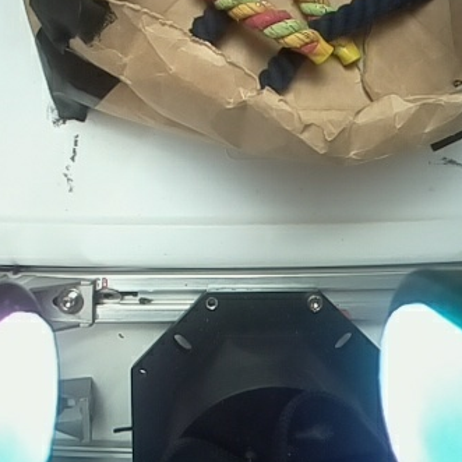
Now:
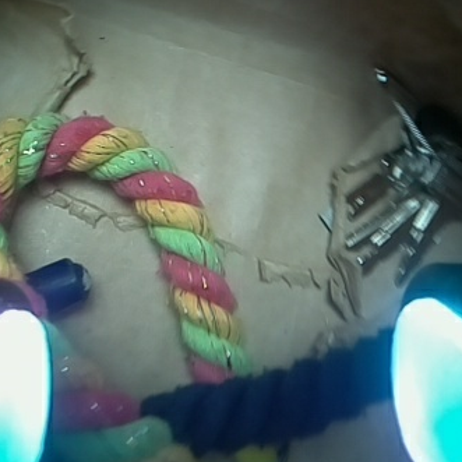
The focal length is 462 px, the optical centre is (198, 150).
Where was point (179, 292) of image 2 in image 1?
out of view
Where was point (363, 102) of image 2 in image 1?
out of view
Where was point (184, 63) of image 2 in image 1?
out of view
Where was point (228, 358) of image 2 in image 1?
[325, 12]
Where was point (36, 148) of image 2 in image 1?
out of view
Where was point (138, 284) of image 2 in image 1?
out of view
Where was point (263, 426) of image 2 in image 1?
[346, 25]
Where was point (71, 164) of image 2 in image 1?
out of view
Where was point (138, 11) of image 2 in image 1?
out of view
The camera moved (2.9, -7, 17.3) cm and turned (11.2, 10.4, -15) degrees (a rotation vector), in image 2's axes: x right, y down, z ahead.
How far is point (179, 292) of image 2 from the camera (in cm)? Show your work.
Match in image 1: out of view, so can't triangulate
Estimated depth ≈ 13.2 cm
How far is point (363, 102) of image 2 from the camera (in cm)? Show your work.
Match in image 1: out of view, so can't triangulate
Estimated depth ≈ 16.4 cm
